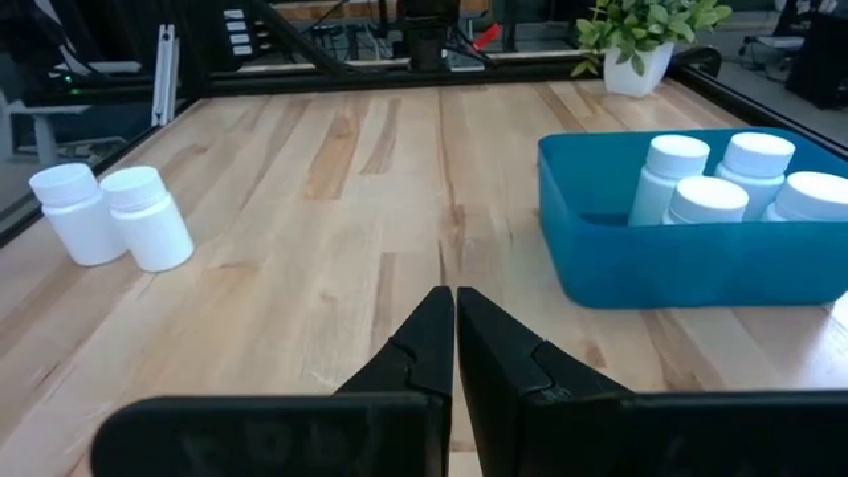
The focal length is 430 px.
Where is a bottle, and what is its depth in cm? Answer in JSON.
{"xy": [66, 190], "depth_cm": 29.8}
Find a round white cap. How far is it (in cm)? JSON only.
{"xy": [758, 154], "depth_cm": 27.2}
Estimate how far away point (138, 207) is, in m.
0.296
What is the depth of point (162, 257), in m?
0.319
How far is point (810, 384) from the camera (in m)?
0.222
